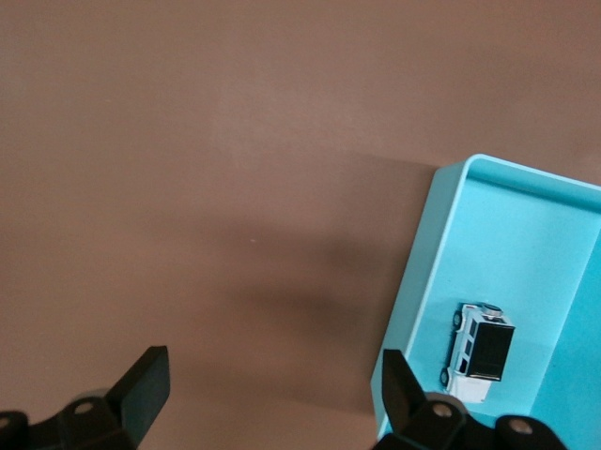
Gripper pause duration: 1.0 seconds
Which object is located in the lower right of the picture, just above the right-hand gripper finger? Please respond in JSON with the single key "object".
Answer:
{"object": "toy vehicle"}
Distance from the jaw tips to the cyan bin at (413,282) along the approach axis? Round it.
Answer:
Approximately 24 centimetres
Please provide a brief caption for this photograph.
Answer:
Toy vehicle inside a blue bin
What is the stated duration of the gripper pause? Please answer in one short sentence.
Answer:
The gripper pause lasts 1.0 seconds.
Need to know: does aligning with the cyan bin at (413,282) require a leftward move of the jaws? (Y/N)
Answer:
N
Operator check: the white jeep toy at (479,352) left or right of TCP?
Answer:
Right
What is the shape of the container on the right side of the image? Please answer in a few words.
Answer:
Rectangular with rounded corners
